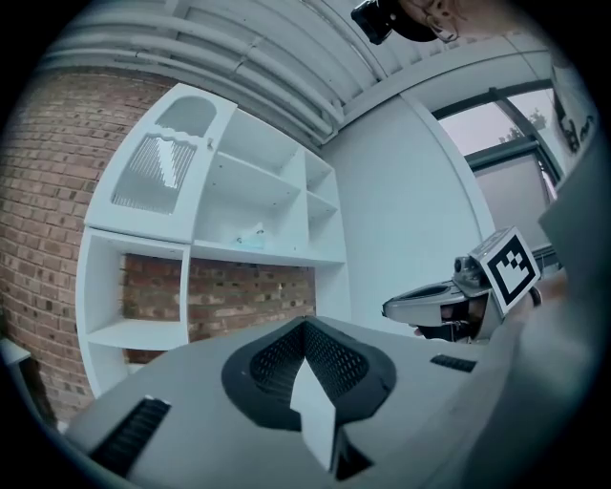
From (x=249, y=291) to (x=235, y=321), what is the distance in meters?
0.160

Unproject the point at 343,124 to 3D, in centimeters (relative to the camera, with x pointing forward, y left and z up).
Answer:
(120.5, -38.1, 123.6)

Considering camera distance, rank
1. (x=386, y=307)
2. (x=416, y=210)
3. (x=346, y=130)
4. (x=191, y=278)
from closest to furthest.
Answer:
(x=386, y=307)
(x=191, y=278)
(x=416, y=210)
(x=346, y=130)

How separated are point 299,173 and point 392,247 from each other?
0.712m

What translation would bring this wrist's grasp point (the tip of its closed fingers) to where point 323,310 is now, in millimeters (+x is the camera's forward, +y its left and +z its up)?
(720, -96, -351)

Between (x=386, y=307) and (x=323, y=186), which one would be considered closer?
(x=386, y=307)

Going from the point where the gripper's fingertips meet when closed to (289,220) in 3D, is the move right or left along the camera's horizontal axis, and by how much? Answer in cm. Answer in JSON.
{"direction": "left", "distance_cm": 8.5}

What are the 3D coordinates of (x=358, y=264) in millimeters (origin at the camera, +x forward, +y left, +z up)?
(980, -370, -137)

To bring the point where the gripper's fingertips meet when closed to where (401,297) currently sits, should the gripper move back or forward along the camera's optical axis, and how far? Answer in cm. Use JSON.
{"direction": "forward", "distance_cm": 7.1}

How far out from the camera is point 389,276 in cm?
81.4

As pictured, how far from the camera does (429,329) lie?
0.468ft

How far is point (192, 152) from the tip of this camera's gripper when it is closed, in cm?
53.5

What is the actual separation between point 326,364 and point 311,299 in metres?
0.943

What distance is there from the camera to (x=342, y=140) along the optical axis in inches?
49.93

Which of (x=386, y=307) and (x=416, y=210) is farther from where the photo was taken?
(x=416, y=210)

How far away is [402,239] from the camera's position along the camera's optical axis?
0.796m

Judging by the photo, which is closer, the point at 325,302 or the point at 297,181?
the point at 297,181

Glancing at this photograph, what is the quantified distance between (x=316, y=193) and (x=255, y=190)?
0.479m

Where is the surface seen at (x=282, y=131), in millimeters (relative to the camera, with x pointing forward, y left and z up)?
(1127, 222, 1054)

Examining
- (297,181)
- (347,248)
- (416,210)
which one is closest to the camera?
(297,181)

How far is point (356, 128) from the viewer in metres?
1.160

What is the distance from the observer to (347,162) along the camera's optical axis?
1183 mm

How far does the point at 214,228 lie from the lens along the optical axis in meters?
0.563

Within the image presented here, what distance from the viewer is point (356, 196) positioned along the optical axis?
1075 millimetres

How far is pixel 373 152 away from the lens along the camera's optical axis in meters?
1.009

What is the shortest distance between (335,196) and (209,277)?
2.667 feet

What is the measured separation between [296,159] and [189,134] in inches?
20.85
